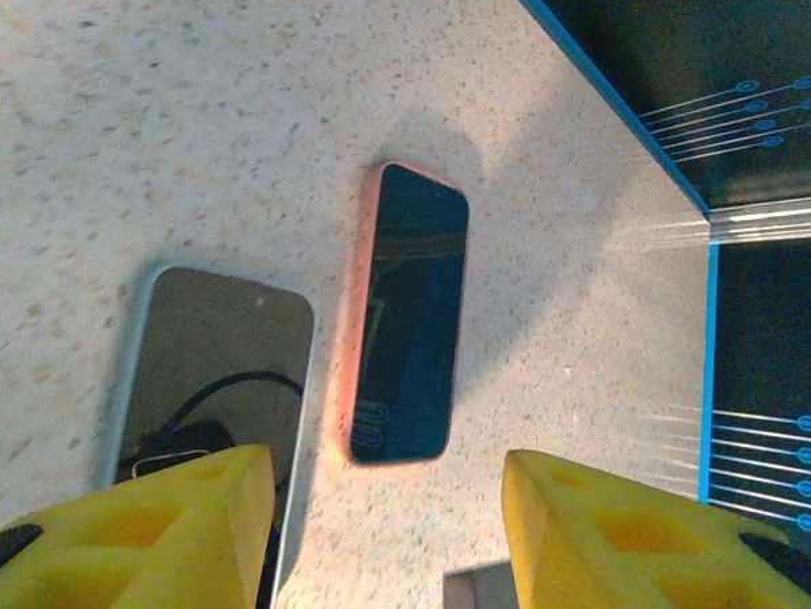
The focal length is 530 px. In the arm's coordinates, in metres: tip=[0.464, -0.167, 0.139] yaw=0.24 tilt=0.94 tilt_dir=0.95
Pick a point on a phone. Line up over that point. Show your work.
Phone: pixel (416, 214)
Where the gripper would land: (138, 404)
Gap right in the image ≈ 0.132 m
Gap up in the image ≈ 0.084 m
Image right, in the arm's axes = (cos(yaw), sin(yaw)) = (cos(0.24), sin(0.24)) = (0.971, 0.238)
Image up, in the arm's axes = (-sin(yaw), cos(yaw)) = (-0.238, 0.971)
Move = gap right * image right + gap up * image up = 0.132 * (0.971, 0.238) + 0.084 * (-0.238, 0.971) = (0.108, 0.113) m
New position = tip + move = (0.464, -0.167) + (0.108, 0.113) = (0.572, -0.054) m
Length of the move = sqrt(0.108^2 + 0.113^2) = 0.156 m
Already lined up (within 0.02 m)? 0.156 >= 0.02, so no
